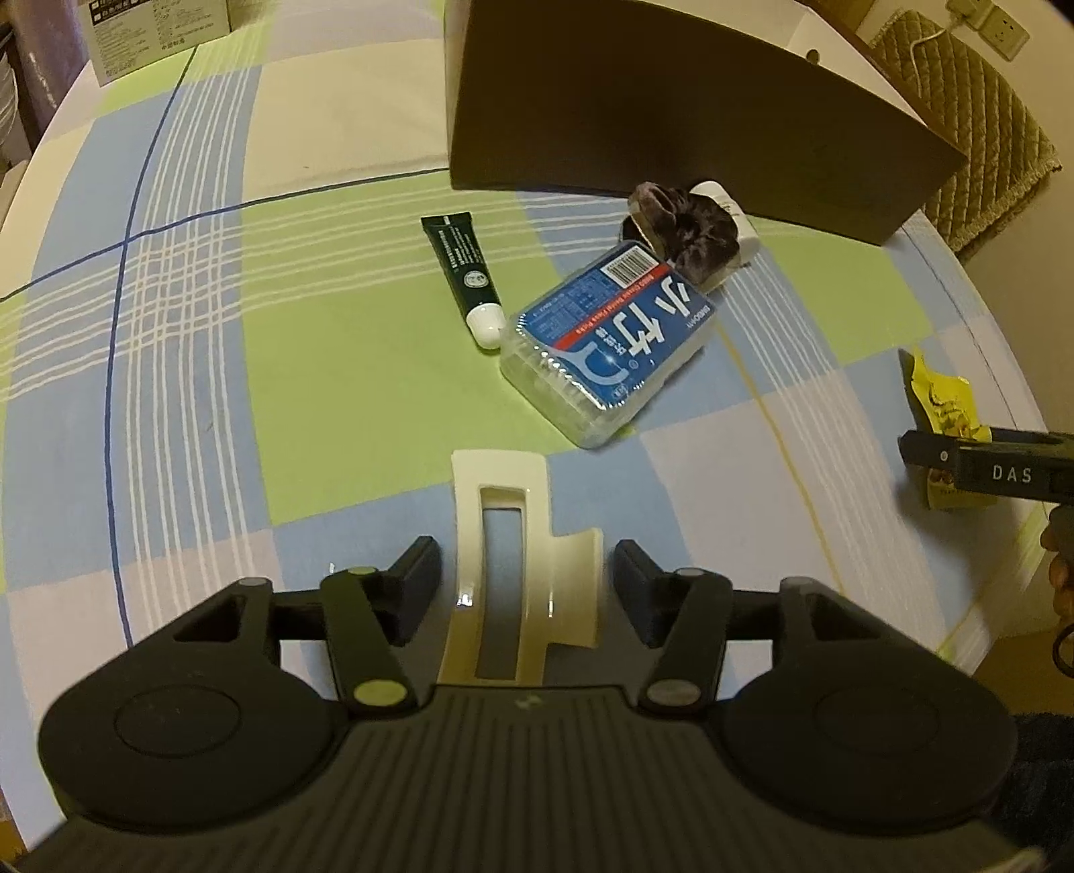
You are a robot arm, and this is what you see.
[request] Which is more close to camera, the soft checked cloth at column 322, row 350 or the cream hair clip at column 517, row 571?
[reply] cream hair clip
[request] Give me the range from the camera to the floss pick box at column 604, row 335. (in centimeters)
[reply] 18.2
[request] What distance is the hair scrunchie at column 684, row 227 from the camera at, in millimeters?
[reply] 220
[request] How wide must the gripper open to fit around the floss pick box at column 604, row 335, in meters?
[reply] 0.056
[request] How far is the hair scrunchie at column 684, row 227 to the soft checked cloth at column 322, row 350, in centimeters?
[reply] 17.5
